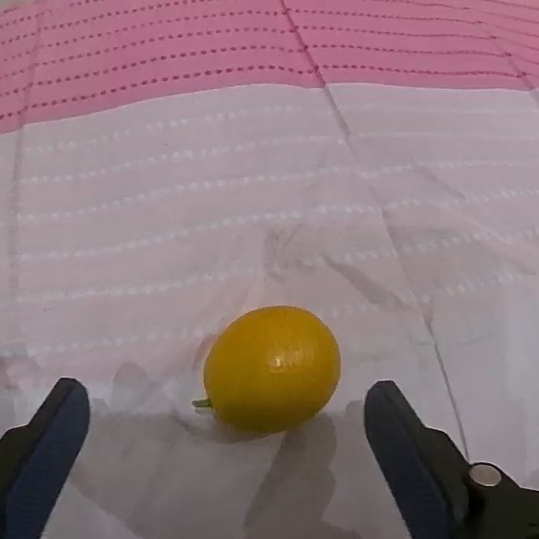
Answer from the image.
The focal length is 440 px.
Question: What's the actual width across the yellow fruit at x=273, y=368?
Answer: 3.8 centimeters.

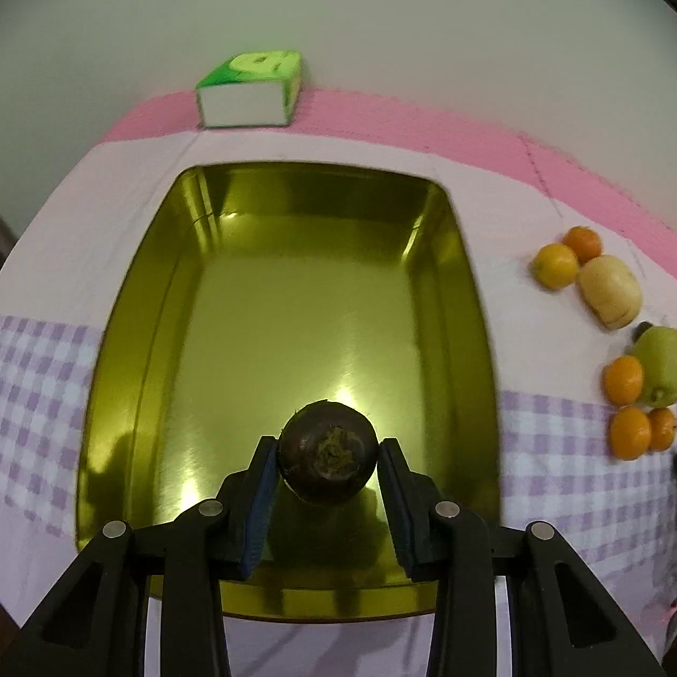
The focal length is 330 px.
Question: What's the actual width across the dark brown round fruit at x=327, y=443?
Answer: 3.7 centimeters.

